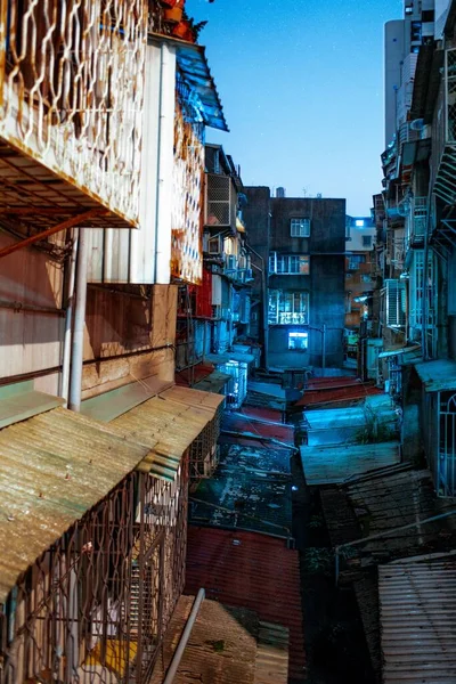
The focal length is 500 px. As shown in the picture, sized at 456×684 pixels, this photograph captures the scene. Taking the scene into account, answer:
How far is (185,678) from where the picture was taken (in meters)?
6.53

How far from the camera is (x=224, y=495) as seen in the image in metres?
16.2

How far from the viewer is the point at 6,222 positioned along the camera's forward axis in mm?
4785

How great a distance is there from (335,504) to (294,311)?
35689 mm

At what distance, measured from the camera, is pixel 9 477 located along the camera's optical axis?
395 centimetres

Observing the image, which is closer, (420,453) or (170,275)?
(170,275)

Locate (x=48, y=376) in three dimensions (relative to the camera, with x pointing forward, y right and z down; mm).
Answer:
(6055, -2163, 419)

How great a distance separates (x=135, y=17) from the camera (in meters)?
5.57

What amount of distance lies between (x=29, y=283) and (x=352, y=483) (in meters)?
14.6

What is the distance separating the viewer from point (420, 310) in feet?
66.3

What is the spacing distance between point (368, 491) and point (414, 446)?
10.7 ft

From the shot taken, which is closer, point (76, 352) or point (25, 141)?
point (25, 141)

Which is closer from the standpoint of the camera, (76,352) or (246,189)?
(76,352)

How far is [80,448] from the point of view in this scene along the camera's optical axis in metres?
5.04

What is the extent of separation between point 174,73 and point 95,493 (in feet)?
20.4

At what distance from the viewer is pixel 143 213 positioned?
7262 mm

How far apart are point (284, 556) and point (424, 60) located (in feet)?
51.7

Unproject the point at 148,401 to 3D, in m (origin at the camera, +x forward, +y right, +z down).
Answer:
(9.17, -1.45, 1.09)

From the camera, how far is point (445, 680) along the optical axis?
7.71m

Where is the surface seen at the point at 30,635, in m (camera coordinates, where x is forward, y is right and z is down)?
(4.26, -1.68, 2.49)

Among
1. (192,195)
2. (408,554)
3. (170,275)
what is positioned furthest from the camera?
(408,554)

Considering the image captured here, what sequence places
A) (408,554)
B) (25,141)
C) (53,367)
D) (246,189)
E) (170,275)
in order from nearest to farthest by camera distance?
(25,141) → (53,367) → (170,275) → (408,554) → (246,189)

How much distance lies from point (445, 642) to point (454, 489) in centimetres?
596
